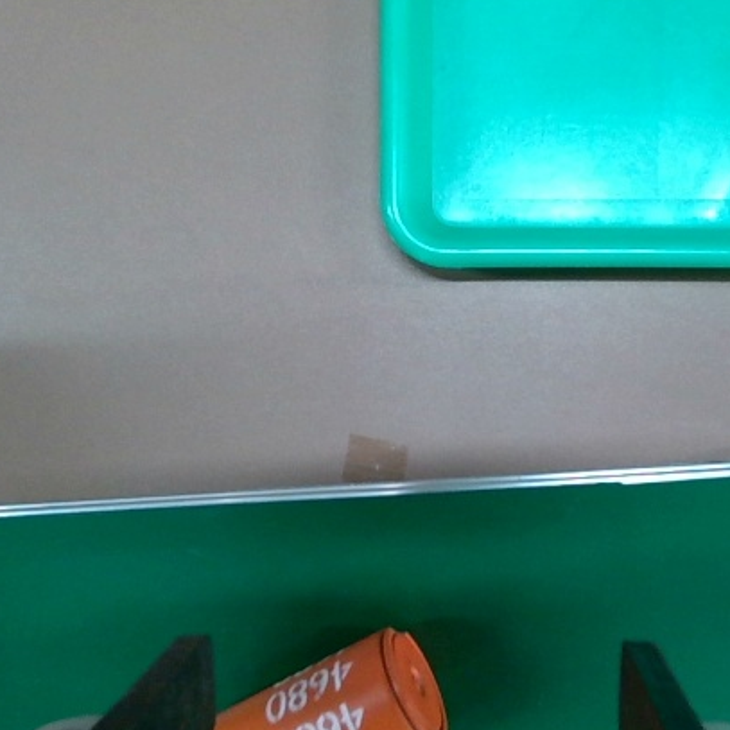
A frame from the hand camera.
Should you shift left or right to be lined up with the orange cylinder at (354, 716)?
left
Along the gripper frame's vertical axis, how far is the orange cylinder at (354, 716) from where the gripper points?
down: 45 mm
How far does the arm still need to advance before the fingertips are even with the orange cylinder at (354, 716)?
around 51 mm
